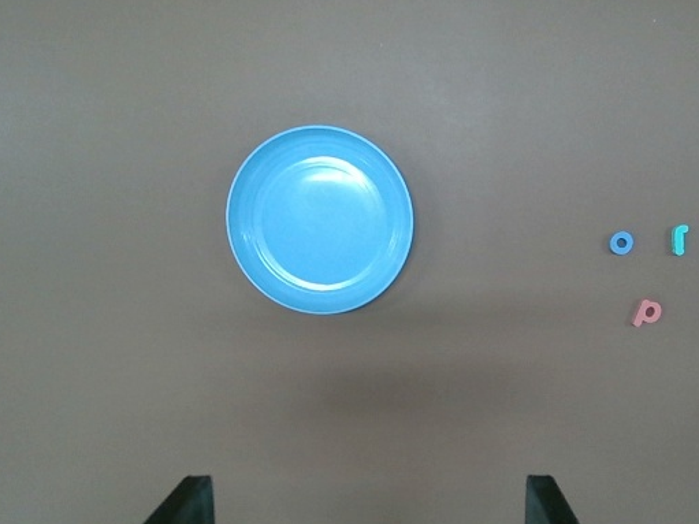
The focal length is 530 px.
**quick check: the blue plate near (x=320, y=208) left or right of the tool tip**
left

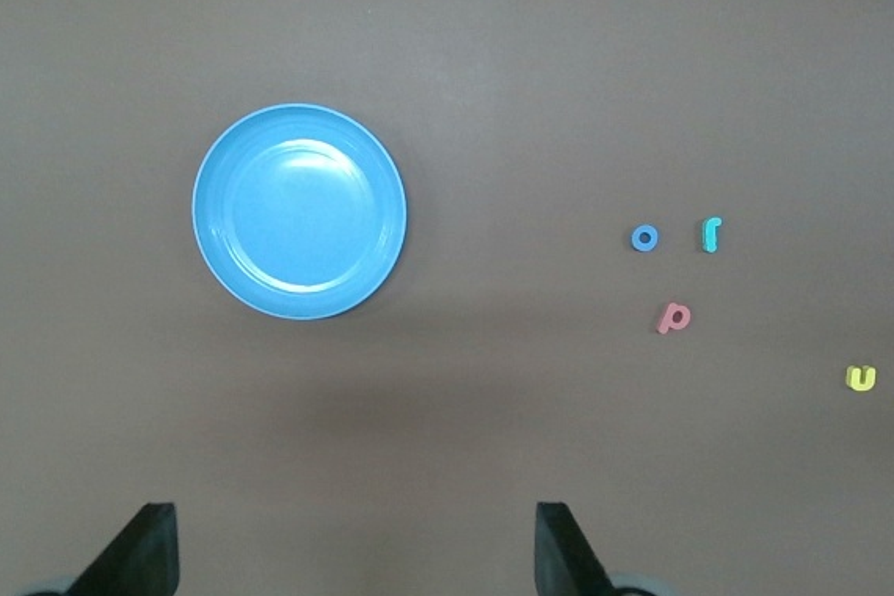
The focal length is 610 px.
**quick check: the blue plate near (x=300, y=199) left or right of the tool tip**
left

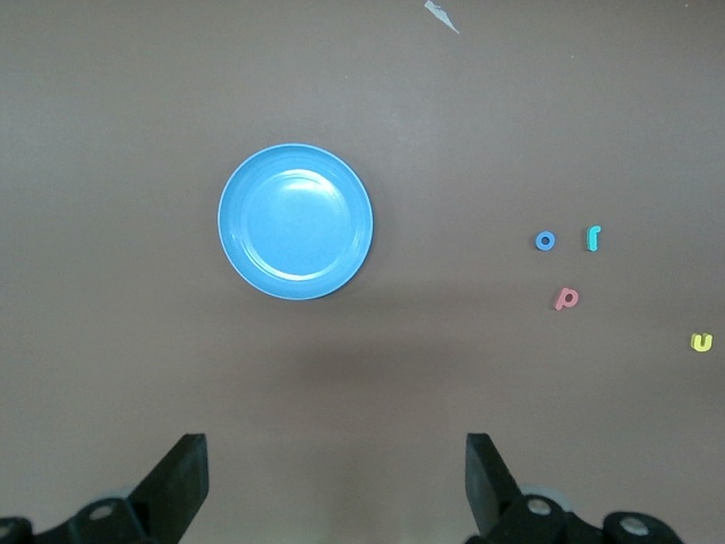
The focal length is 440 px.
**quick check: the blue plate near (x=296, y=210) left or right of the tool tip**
left

